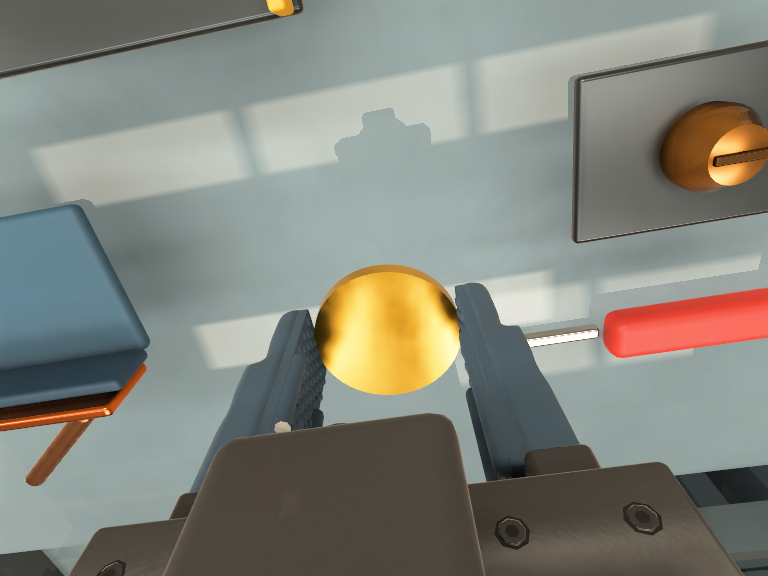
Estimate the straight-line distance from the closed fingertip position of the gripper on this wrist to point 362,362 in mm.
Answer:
15

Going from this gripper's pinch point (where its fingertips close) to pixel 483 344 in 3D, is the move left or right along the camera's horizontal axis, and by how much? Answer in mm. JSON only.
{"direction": "right", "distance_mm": 26}

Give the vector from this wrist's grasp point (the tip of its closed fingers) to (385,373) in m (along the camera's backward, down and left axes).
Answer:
(-0.003, 0.017, 0.001)

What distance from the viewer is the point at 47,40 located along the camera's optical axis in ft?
0.67

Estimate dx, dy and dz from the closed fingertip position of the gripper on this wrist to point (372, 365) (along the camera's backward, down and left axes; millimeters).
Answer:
(-1, 13, 5)

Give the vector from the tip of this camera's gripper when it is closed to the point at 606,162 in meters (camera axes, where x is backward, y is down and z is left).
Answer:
(-0.073, -0.082, -0.117)

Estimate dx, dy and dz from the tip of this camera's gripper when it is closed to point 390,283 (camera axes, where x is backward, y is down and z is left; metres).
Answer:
(0.014, -0.017, -0.001)

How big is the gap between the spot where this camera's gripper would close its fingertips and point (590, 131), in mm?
157

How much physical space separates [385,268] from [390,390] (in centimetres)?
5.0

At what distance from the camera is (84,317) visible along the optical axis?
27.3cm

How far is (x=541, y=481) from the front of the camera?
0.07 m

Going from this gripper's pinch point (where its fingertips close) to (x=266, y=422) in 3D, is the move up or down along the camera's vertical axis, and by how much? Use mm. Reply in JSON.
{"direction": "down", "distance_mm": 18}

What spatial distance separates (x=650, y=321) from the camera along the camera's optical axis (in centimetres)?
26.2

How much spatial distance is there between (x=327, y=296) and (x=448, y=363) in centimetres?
5.1

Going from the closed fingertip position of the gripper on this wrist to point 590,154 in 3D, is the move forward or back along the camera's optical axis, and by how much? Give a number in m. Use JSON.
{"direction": "forward", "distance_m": 0.071}

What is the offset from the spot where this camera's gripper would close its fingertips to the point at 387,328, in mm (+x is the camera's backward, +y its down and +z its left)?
(6, -1, 0)

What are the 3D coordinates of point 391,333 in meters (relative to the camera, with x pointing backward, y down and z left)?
(-0.152, 0.016, -0.003)

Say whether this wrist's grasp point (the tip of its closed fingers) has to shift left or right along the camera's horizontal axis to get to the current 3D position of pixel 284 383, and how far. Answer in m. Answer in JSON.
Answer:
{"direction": "left", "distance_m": 0.028}

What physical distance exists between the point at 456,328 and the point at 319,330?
4.8 cm

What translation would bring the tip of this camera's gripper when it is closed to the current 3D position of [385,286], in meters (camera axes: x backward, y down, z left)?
(0.014, -0.016, 0.001)
